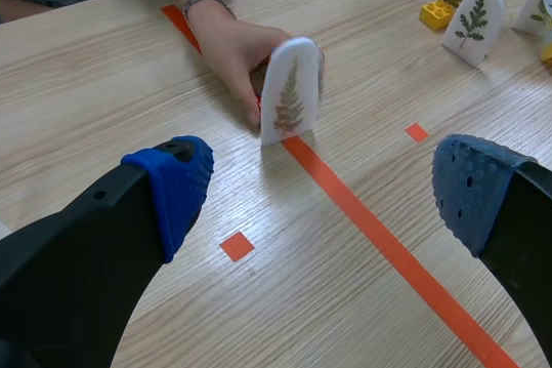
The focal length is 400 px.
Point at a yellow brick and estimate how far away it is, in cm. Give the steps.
Location: (436, 13)
Edges: (429, 27), (442, 1)
Apparent size = √((442 - 429)² + (27 - 1)²) = 29 px
True size ≈ 4.0 cm
Depth = focal length · true size / apparent size = 400 · 4.0 / 29 = 55.2 cm
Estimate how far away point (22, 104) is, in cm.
39.7
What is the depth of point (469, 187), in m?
0.11
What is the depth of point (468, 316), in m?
0.30
